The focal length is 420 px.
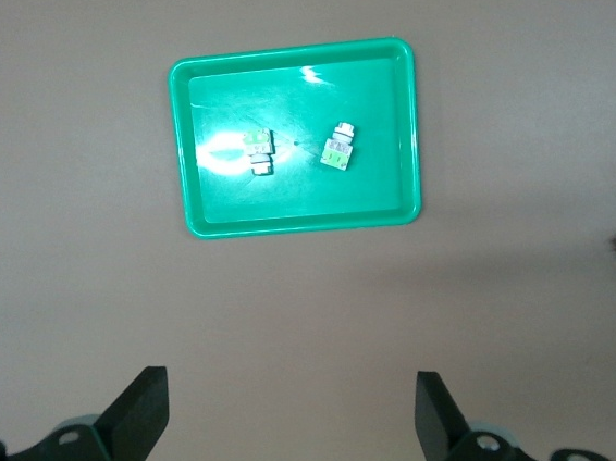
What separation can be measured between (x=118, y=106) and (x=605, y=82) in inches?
27.28

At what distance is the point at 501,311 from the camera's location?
0.627 meters

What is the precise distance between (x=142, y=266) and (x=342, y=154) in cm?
35.0

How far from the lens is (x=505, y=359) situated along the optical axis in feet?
2.087

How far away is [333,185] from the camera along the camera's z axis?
61.8 cm

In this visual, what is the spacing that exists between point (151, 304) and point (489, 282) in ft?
1.699

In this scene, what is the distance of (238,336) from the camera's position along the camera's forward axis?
659mm

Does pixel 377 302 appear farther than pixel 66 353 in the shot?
No

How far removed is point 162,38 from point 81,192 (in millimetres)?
259

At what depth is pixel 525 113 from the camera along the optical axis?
586 millimetres

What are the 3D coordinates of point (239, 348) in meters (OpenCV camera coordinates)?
(-0.107, 0.185, 0.662)

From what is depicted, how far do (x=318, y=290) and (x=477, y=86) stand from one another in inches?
14.66

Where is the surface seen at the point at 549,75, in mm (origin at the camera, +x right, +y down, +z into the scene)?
(335, -216, 576)

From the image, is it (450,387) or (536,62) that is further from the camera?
(450,387)

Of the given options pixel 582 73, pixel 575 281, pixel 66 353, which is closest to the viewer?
pixel 582 73

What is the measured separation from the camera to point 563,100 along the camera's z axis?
58.0 cm

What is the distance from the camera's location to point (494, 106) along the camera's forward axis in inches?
23.12

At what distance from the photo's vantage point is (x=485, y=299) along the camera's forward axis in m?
0.626

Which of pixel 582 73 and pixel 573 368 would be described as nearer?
pixel 582 73

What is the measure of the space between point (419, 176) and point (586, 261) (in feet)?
0.931

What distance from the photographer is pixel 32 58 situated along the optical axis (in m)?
0.622

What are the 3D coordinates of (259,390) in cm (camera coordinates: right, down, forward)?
(-7.7, 25.6, 67.0)

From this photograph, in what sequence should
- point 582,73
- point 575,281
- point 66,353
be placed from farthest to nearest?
1. point 66,353
2. point 575,281
3. point 582,73
